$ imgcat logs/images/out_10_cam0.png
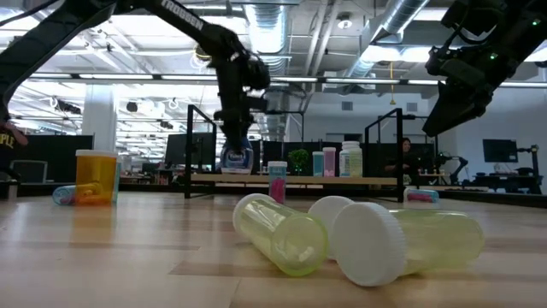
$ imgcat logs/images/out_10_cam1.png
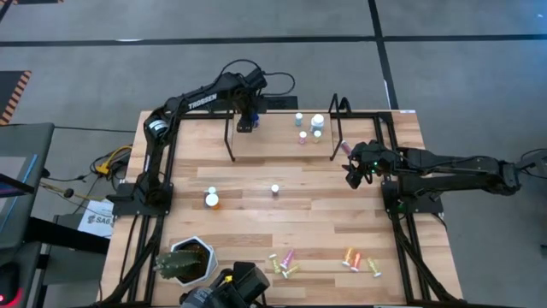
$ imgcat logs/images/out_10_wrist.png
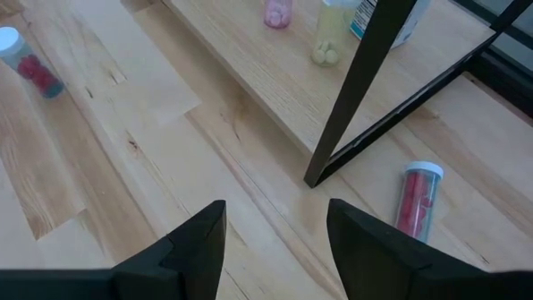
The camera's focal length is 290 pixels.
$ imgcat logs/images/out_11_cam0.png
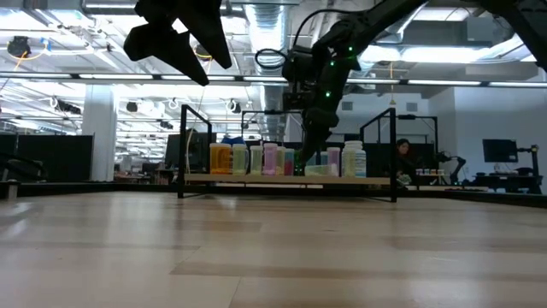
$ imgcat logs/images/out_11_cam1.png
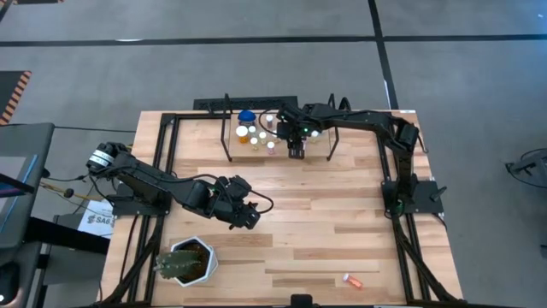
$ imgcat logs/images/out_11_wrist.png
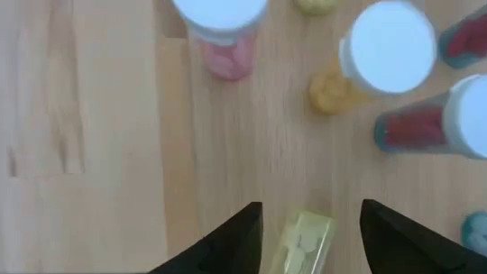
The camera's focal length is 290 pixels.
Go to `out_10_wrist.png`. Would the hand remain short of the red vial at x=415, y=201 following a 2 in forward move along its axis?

Yes.

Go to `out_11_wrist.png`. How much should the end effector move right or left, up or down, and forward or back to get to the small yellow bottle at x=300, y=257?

Left by 0.1 in; down by 1.5 in; forward by 0.9 in.

